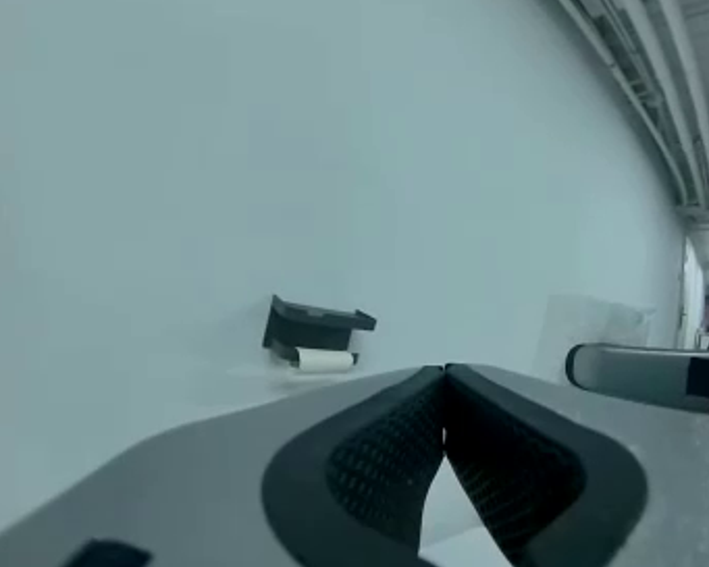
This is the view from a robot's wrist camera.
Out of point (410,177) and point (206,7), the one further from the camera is point (410,177).
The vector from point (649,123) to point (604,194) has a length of 3.1 ft.
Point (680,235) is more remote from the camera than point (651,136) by 3.0 ft.
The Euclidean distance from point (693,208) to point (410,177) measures 13.8 ft.
